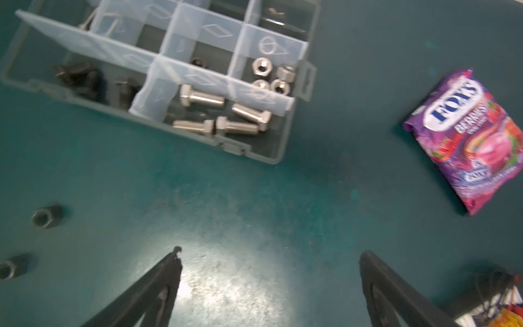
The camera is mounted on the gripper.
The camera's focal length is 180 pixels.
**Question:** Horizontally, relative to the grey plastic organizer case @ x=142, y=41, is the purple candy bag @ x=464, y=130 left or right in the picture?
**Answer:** Right

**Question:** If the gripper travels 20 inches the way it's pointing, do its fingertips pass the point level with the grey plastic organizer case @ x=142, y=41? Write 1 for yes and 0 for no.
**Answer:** 1

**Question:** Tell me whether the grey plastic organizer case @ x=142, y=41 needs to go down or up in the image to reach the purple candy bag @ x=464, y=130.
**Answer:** Down

